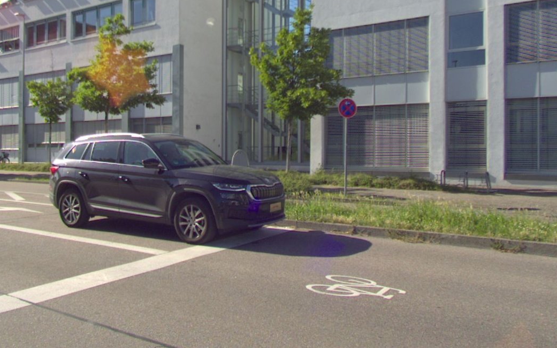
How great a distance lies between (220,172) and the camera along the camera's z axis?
811cm

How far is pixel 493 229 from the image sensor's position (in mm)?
8519

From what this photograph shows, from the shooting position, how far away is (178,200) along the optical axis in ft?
26.3

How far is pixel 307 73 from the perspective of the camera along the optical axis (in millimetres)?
20617

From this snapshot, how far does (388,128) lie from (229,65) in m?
13.1

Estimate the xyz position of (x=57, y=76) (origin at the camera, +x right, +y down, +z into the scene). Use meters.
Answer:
(-15.09, -6.49, 34.38)

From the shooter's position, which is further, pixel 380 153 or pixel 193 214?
pixel 380 153

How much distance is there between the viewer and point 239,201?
7.76m

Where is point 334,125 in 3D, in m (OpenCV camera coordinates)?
(2.47, -2.17, 25.43)

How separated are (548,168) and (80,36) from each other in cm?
2747

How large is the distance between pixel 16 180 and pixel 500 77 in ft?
71.3

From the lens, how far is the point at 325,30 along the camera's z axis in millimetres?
21269

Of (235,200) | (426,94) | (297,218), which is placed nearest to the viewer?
(235,200)

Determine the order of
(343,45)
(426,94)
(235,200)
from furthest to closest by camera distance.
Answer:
(343,45) → (426,94) → (235,200)

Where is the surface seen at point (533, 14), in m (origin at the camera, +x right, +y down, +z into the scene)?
(9.25, -5.77, 21.62)

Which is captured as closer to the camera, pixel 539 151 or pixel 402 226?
pixel 402 226

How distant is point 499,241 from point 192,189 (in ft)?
14.2

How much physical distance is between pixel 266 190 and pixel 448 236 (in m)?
2.71

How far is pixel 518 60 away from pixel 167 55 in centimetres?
1722

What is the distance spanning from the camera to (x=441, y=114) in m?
23.0

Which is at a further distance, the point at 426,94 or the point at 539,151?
the point at 426,94

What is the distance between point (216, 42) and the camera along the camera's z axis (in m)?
32.5

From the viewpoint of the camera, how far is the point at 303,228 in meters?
9.41
